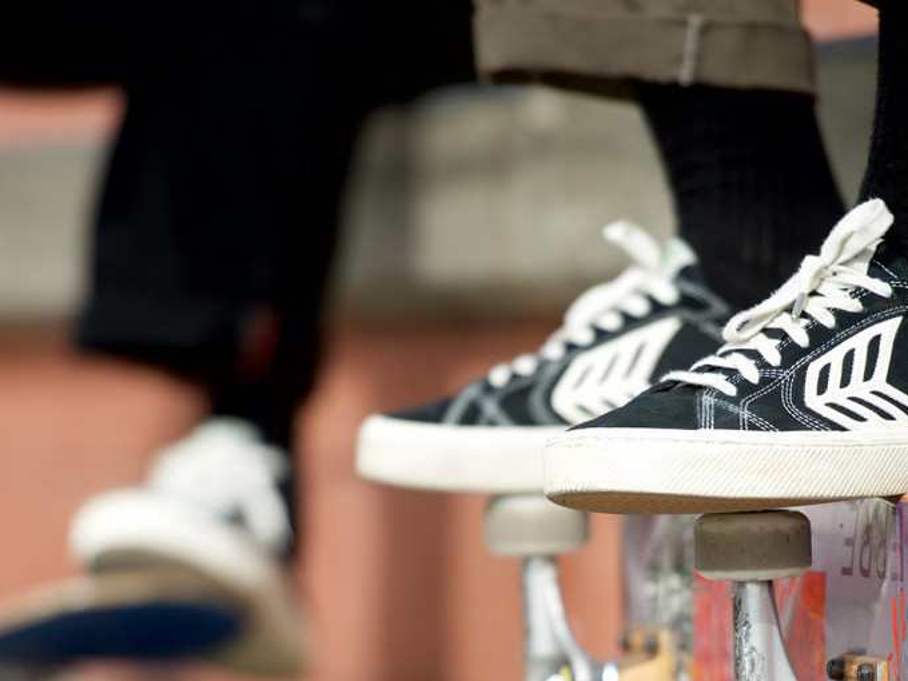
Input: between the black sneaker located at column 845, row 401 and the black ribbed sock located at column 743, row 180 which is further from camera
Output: black ribbed sock
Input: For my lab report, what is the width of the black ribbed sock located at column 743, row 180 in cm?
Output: 9
